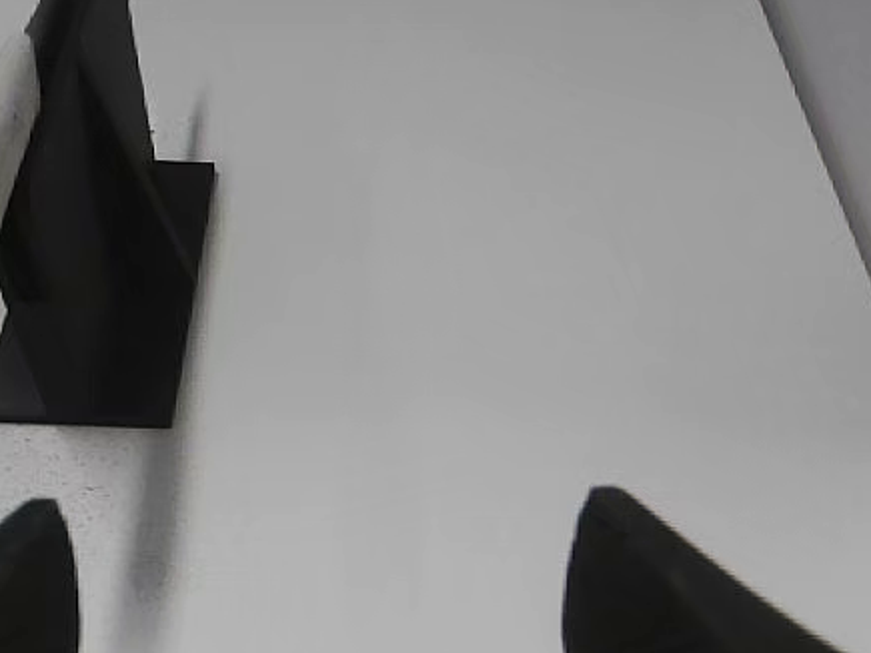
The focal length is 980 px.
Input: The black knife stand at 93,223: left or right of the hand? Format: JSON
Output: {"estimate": "left"}
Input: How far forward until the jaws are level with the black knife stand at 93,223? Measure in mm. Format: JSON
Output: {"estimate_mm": 263}
